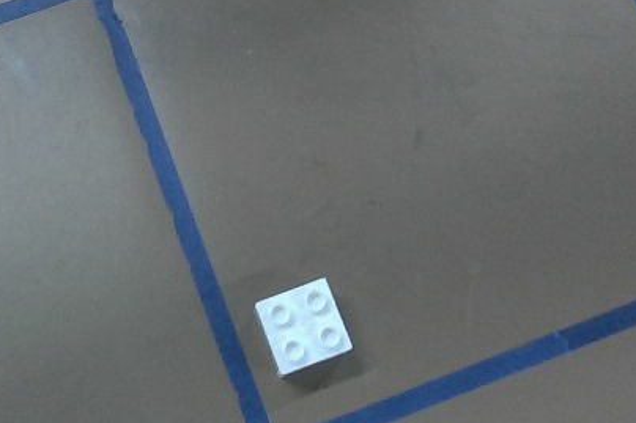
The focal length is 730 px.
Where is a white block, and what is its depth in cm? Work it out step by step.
Position in the image: (301, 320)
Edges: (289, 291), (316, 362)
Apparent span = sqrt((316 - 289)**2 + (362 - 291)**2) = 76 px
Physical span ~ 3.1 cm
Distance = focal length * physical span / apparent span = 730 * 3.1 / 76 = 29.8 cm
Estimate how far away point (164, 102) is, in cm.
34.2
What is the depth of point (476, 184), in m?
0.329
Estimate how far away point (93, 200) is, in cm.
33.6
